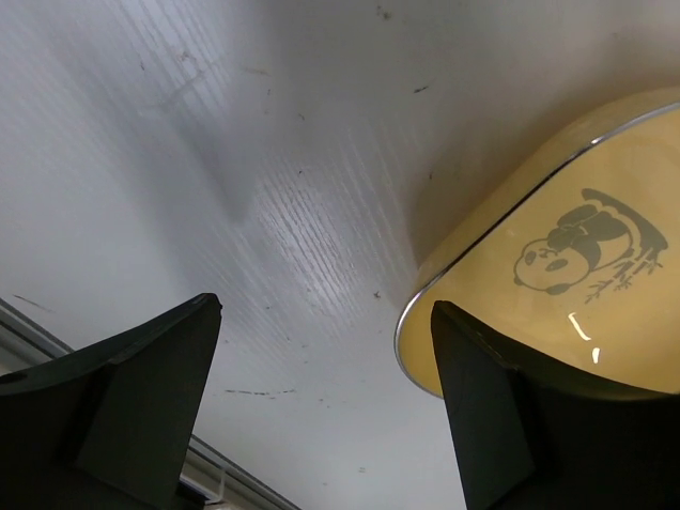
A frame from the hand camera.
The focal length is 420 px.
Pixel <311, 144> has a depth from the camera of 0.137 m.
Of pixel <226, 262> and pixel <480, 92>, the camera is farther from pixel <226, 262>.
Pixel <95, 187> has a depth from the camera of 0.150 m.
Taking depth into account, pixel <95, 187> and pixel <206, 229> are 0.041 m apart.
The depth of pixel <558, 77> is 0.121 m.
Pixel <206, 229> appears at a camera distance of 0.161 m.
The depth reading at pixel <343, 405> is 0.246 m.
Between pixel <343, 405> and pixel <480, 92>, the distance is 0.188 m.
